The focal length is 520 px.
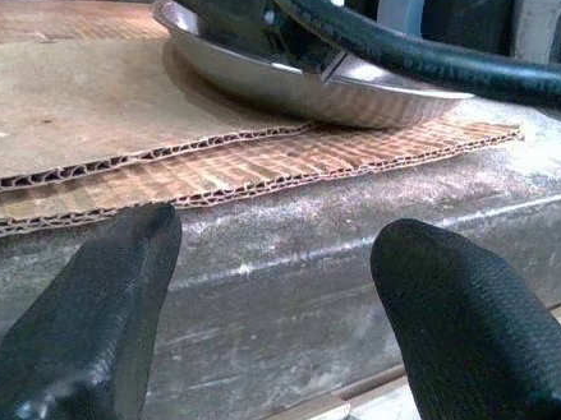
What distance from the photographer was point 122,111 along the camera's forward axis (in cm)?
21.2

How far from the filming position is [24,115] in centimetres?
19.0

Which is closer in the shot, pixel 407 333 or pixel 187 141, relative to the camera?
pixel 407 333

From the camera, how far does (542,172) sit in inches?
10.59

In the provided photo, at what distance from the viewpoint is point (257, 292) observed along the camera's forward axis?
6.21 inches

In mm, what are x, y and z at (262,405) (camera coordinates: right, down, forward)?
(-7, 70, 192)

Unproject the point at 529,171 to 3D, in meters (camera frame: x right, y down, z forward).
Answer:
(0.124, -0.020, 0.267)

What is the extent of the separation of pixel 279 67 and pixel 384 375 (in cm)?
13.9

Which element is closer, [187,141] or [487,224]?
[187,141]

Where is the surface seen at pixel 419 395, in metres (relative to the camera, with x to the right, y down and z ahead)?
(0.021, 0.029, 0.084)

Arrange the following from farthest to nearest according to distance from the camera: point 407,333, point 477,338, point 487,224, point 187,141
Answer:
1. point 487,224
2. point 187,141
3. point 407,333
4. point 477,338

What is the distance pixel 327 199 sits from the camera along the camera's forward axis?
0.195 m

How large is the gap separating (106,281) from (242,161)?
12.8 centimetres

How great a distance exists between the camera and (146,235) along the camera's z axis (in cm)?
8.3

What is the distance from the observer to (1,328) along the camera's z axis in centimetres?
11.6

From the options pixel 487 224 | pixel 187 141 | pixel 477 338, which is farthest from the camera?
pixel 487 224

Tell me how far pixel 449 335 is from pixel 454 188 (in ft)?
0.533

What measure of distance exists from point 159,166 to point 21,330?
118 millimetres

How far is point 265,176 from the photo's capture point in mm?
180

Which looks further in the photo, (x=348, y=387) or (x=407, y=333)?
(x=348, y=387)

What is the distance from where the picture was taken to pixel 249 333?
16.6 cm

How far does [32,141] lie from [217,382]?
0.101m

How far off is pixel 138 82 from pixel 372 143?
0.115 m
